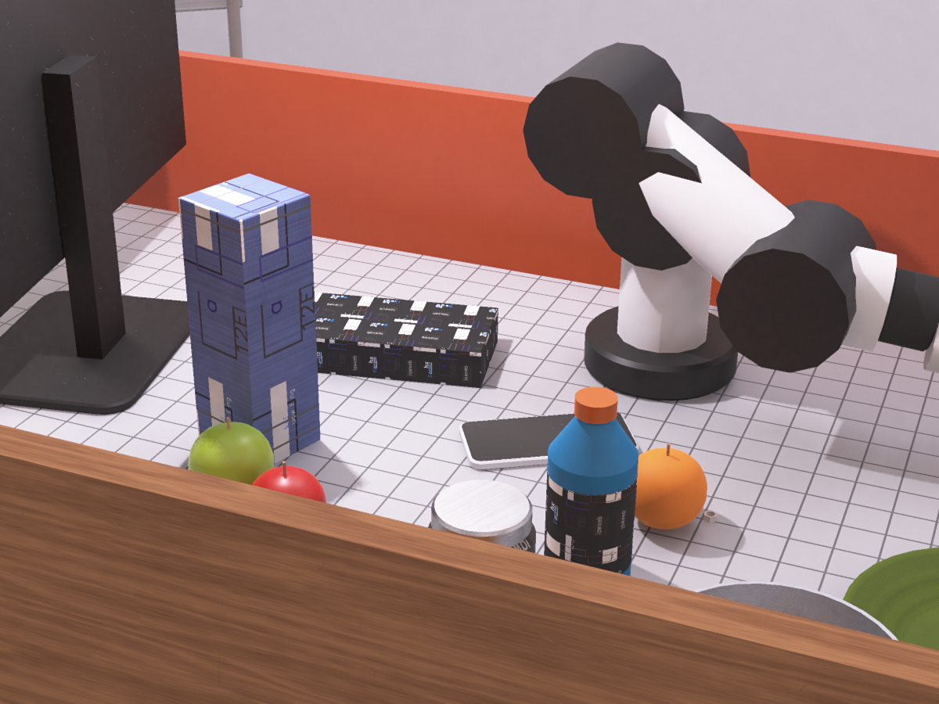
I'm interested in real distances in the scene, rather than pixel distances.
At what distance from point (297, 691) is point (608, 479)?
1.528ft

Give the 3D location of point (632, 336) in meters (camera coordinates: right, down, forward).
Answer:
(0.148, -0.014, 1.362)

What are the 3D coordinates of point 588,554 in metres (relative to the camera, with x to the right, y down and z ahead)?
(0.084, 0.144, 1.066)

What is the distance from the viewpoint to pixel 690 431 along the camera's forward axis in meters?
1.299

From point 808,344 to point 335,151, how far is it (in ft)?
2.310

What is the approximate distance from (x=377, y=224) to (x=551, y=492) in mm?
737

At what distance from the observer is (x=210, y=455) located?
115.7 cm

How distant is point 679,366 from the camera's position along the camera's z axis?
4.367ft

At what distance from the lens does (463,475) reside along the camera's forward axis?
48.45 inches

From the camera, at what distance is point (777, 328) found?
1212 millimetres

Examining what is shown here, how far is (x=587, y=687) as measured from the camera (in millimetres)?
547

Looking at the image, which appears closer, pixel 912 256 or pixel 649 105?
pixel 649 105

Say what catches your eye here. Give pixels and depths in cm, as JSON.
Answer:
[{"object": "bottle", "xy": [591, 486], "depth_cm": 104.1}]

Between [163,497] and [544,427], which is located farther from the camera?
[544,427]

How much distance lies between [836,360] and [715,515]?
1.037ft

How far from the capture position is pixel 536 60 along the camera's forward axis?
4218mm

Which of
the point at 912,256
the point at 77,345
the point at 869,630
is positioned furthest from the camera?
the point at 912,256

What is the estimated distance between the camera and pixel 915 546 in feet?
3.761
